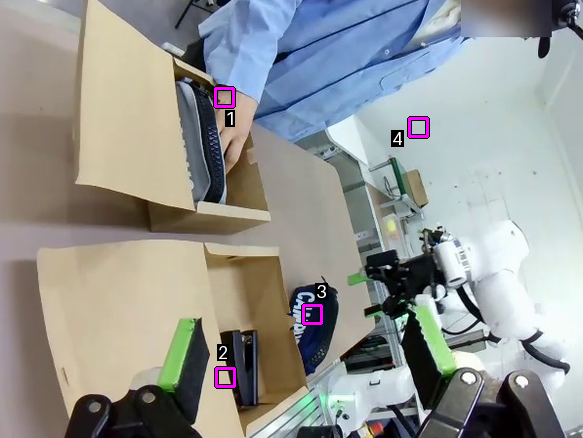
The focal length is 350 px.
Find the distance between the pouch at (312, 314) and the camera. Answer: 0.68 metres
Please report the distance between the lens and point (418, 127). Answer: 3.36 metres
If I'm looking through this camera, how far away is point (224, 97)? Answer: 0.55 metres
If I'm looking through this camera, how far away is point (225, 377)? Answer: 0.37 metres
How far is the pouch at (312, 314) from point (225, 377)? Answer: 0.33 metres
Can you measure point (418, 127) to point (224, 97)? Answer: 3.22 metres
